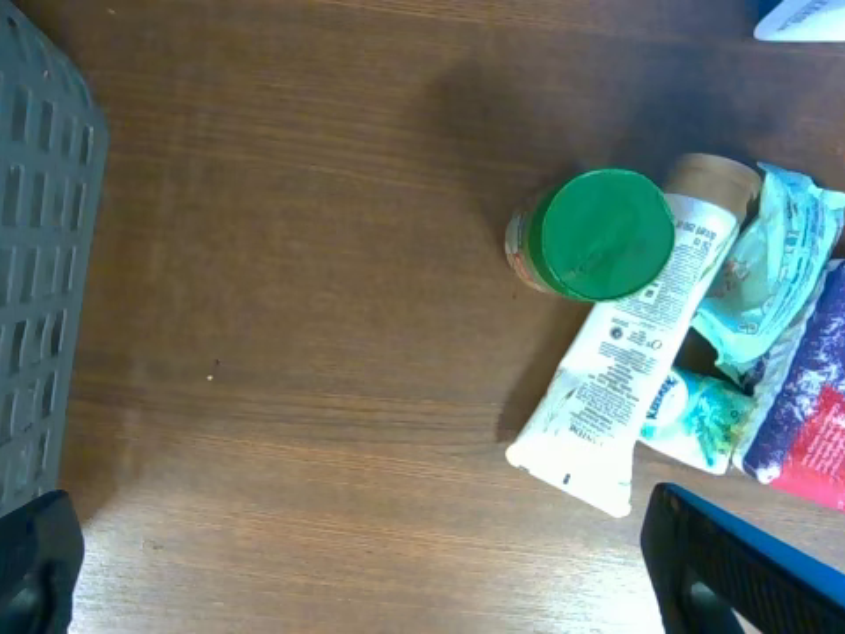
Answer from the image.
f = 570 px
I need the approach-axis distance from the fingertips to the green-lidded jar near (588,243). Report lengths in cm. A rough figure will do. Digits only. 20
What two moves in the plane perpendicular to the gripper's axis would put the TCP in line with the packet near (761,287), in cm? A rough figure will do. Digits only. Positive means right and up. [22, -5]
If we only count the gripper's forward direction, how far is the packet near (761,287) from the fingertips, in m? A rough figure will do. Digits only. 0.22
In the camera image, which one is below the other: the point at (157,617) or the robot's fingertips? the point at (157,617)
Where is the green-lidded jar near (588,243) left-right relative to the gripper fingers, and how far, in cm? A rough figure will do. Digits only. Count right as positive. 11
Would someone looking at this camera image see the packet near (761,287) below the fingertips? no
